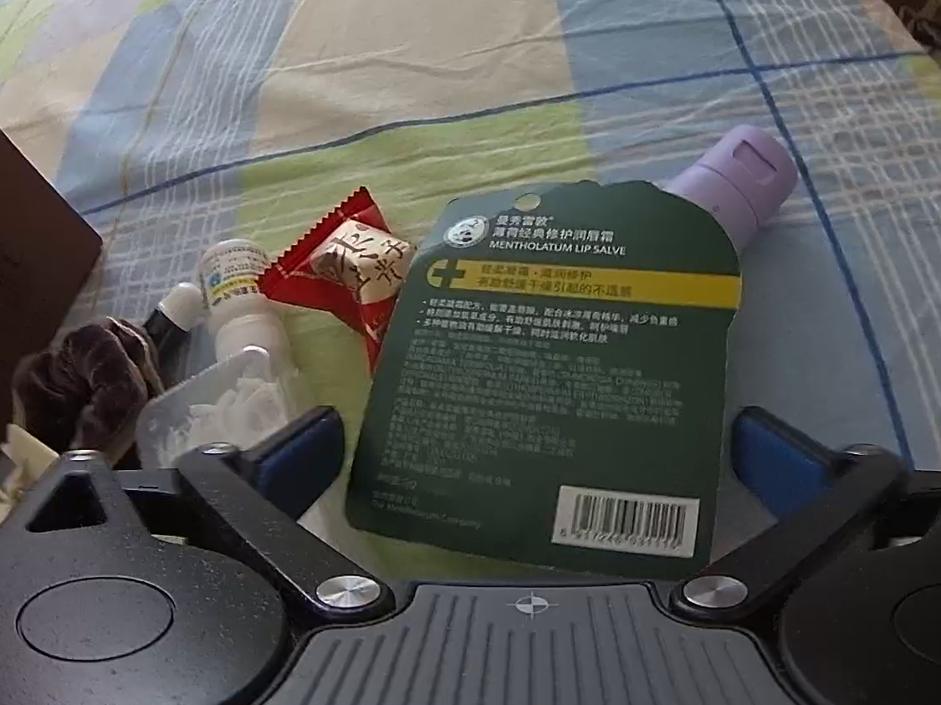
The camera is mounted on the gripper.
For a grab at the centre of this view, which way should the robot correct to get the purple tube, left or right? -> Right.
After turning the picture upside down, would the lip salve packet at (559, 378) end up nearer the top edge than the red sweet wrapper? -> Yes.
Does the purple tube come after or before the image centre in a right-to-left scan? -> Before.
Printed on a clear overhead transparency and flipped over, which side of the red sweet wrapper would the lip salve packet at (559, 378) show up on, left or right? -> Left.
